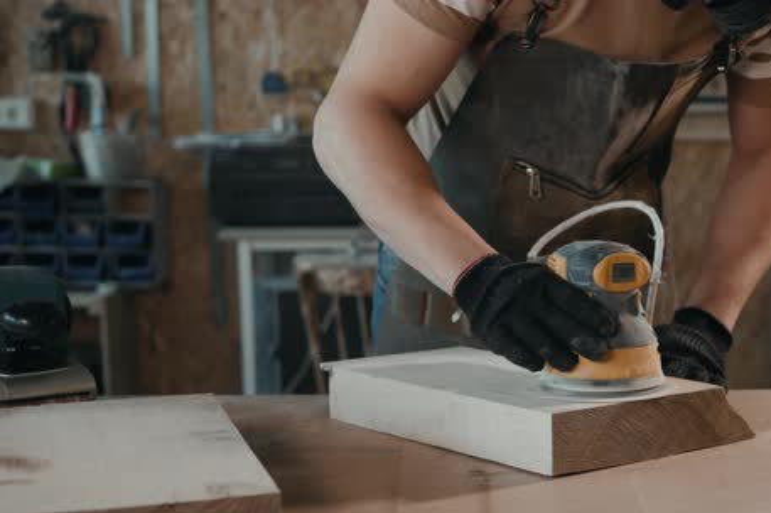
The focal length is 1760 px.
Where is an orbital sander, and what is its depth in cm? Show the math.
Pixel: (618, 296)
Edges: (604, 205), (616, 394)
Size in pixels = sqrt((616 - 604)^2 + (394 - 205)^2) = 189 px
True size ≈ 18.9 cm
Distance from the camera = focal length * true size / size in pixels = 1760 * 18.9 / 189 = 176.0 cm
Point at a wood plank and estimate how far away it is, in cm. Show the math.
Pixel: (525, 412)
Edges: (329, 392), (748, 436)
Size in pixels = sqrt((748 - 329)^2 + (436 - 392)^2) = 421 px
True size ≈ 42.1 cm
Distance from the camera = focal length * true size / size in pixels = 1760 * 42.1 / 421 = 176.0 cm
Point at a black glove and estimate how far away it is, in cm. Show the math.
Pixel: (533, 314)
Edges: (456, 284), (608, 346)
Size in pixels = sqrt((608 - 456)^2 + (346 - 284)^2) = 164 px
True size ≈ 16.5 cm
Distance from the camera = focal length * true size / size in pixels = 1760 * 16.5 / 164 = 177.1 cm
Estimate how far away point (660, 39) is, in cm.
208.7
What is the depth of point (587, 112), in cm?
213.7
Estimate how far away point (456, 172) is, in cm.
221.8
